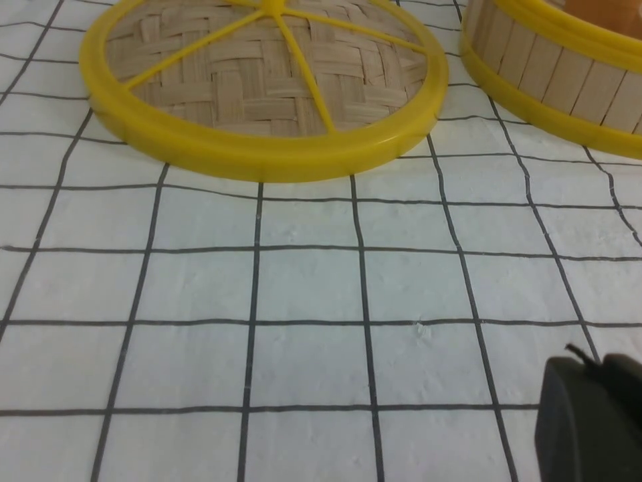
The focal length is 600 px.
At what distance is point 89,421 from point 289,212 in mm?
133

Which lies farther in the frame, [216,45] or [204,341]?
[216,45]

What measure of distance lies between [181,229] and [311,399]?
108mm

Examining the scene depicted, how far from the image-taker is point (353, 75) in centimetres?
35.9

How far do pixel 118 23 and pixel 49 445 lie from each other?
10.41 inches

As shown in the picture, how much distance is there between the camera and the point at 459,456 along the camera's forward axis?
0.216 meters

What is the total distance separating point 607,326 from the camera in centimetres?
26.5

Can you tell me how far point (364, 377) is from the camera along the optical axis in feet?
0.776

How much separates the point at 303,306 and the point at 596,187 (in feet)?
0.627

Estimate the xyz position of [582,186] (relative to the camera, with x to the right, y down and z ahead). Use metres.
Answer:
(0.149, -0.031, 0.338)

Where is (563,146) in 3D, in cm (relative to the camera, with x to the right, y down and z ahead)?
(14.9, -5.8, 36.5)

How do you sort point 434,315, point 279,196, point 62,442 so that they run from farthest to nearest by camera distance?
point 279,196 → point 434,315 → point 62,442

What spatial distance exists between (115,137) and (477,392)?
0.231 m

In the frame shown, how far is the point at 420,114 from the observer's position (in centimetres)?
35.3

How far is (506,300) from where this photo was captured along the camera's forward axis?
0.271m

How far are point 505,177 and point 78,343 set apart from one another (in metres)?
0.234

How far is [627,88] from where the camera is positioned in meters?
0.338

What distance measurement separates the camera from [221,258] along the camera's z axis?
0.277 metres

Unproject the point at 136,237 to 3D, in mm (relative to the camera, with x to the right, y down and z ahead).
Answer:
(-84, -1, 282)

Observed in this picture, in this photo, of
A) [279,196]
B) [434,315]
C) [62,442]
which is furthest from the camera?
[279,196]

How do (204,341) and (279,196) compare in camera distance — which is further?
(279,196)

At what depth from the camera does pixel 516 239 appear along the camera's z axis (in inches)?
11.89

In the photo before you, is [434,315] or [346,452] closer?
[346,452]
